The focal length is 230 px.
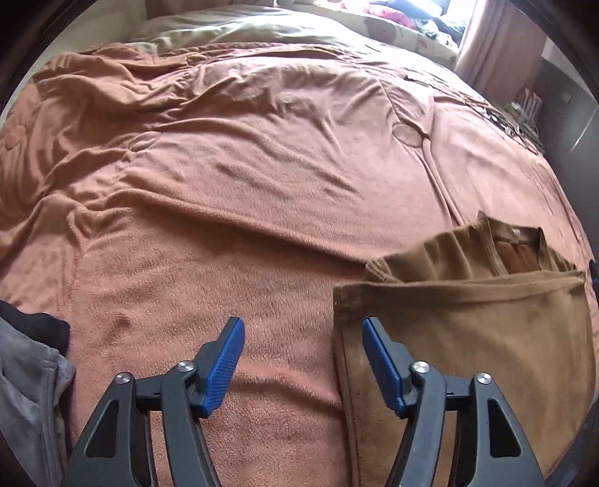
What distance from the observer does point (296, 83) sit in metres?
0.31

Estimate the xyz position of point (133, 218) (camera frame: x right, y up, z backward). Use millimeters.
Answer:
(-163, 40, -178)

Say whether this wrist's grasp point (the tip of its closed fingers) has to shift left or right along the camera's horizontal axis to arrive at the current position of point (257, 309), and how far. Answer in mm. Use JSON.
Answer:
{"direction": "left", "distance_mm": 30}

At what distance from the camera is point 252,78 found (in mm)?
289

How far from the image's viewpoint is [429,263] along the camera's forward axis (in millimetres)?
171

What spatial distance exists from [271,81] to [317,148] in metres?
0.18

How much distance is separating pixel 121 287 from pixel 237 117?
0.880 feet

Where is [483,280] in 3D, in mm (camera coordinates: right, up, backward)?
(165, -19, -160)

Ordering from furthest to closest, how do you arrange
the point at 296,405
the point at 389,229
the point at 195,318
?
the point at 389,229
the point at 195,318
the point at 296,405

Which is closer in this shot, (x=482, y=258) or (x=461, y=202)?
(x=482, y=258)

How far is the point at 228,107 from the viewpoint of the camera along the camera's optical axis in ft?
0.92

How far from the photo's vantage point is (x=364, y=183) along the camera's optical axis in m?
0.23

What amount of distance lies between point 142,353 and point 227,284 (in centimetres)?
8.4

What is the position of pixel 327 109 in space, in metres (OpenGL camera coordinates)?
(0.040, 0.226, -0.294)

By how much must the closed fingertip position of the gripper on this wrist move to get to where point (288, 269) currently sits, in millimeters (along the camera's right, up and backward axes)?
(-9, 28, -39)

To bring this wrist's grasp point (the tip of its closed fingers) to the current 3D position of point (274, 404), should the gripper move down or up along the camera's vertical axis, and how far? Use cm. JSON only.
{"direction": "down", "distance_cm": 5.5}

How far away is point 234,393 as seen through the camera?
123 mm

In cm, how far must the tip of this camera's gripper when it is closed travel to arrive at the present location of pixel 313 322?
2.4

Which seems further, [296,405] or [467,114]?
[467,114]

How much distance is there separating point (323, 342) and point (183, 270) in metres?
0.12

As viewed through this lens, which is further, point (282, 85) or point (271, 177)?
point (282, 85)

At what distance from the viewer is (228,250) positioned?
17.3cm

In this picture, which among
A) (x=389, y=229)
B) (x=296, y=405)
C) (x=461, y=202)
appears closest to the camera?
(x=296, y=405)

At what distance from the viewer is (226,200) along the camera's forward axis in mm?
199

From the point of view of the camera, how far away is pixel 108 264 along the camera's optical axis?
154 millimetres

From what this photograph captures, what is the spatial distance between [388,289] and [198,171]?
21.6 centimetres

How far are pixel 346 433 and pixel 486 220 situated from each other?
0.806 feet
